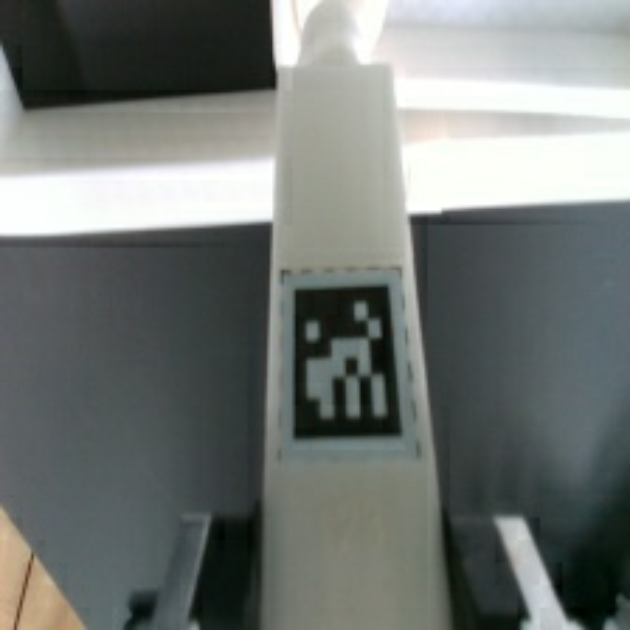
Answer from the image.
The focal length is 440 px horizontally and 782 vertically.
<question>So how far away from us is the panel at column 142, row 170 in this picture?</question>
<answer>197 millimeters, roughly.</answer>
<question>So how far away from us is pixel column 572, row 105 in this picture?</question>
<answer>181 millimeters, roughly.</answer>
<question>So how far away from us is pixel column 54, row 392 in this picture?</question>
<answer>320 millimeters, roughly.</answer>
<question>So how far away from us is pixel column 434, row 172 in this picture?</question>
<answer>194 millimeters, roughly.</answer>
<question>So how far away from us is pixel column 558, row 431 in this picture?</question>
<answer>320 millimeters, roughly.</answer>
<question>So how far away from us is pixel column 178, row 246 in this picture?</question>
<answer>258 millimeters, roughly.</answer>
